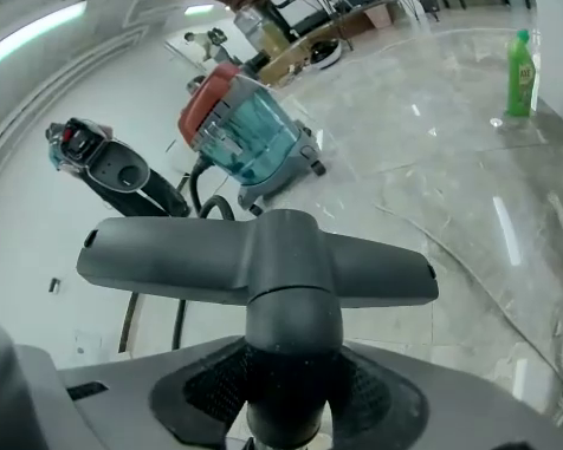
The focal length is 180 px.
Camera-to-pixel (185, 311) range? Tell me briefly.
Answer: Somewhere near 29.6 inches.
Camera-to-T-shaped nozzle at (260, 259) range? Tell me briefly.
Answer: Somewhere near 3.7 inches.
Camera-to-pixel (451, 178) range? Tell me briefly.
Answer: Somewhere near 11.5 inches.
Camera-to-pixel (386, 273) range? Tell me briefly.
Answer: Somewhere near 3.9 inches.
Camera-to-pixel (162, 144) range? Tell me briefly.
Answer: Somewhere near 94.0 inches.
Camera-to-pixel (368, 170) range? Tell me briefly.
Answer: Somewhere near 17.8 inches.
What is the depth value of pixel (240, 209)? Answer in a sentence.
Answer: I'd estimate 32.3 inches.
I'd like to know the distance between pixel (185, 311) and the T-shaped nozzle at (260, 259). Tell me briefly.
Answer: About 35.2 inches.
